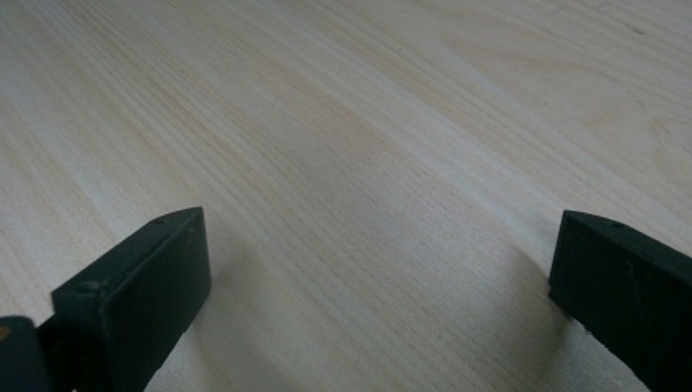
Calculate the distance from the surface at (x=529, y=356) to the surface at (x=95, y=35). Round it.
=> Approximately 0.19 meters.
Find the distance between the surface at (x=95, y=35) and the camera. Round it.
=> Approximately 0.14 meters.
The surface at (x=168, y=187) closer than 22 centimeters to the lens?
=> yes
